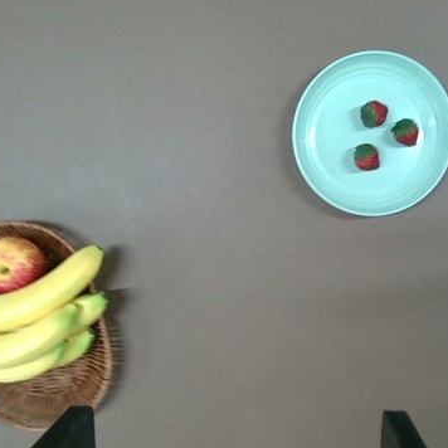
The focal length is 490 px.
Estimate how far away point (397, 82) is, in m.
0.603
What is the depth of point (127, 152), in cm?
62.3
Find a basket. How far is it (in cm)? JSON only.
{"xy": [40, 400], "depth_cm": 65.2}
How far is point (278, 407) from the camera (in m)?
0.657
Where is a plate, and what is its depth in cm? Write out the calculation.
Pixel: (335, 178)
Edge pixels: (374, 50), (374, 217)
Apparent size = 217 - 50 = 167 px
Actual size ≈ 20.0 cm
Distance from the camera = focal length · actual size / apparent size = 490 · 20.0 / 167 = 58.7 cm
